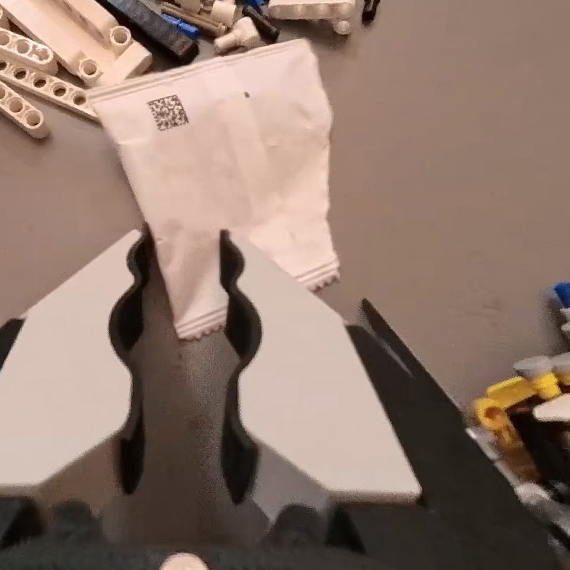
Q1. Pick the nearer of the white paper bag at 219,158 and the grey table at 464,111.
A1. the white paper bag

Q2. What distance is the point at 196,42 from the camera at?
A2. about 16.4 centimeters

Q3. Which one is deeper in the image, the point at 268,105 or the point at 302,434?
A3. the point at 268,105

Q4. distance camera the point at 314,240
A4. about 16.2 centimeters

